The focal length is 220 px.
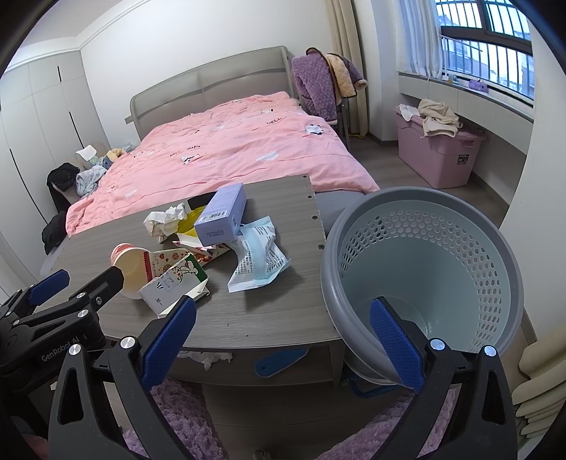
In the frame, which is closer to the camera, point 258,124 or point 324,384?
point 324,384

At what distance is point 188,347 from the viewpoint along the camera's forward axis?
0.195m

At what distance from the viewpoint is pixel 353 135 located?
6.792ft

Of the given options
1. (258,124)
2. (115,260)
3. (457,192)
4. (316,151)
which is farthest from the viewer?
(457,192)

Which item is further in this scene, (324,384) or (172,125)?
(172,125)

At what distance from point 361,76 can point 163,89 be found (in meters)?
2.009

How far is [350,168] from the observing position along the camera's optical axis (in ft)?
1.964

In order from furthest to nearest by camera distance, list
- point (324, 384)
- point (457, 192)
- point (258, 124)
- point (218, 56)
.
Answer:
1. point (218, 56)
2. point (457, 192)
3. point (258, 124)
4. point (324, 384)

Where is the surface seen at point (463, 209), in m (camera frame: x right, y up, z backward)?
(0.261, 0.040, -0.232)

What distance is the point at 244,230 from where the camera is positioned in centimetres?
26.4

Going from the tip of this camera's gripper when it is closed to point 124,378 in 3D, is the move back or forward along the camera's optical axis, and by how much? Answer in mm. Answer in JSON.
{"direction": "back", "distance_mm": 86}

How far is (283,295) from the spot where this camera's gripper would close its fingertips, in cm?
10.1

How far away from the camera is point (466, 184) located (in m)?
1.208

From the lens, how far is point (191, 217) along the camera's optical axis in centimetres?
33.1

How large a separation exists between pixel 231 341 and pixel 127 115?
305.7 cm

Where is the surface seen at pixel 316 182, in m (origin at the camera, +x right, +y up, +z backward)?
(0.089, 0.146, -0.562)

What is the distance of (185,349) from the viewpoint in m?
0.197

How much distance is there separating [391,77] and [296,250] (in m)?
2.024

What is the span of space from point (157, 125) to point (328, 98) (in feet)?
6.218

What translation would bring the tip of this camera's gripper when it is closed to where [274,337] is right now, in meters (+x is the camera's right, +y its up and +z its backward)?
(-0.010, -0.059, -0.064)

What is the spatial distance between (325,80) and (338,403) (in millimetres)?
1679

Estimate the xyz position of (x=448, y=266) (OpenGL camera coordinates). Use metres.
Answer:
(0.277, -0.050, -0.286)

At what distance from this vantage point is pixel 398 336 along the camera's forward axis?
0.247 feet

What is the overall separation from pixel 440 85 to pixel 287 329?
1.712 metres

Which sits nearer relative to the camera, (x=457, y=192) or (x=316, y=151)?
(x=316, y=151)

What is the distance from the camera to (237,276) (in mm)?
219

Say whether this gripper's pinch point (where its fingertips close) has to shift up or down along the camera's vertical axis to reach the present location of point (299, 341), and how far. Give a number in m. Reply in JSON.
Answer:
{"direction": "down", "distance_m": 0.061}
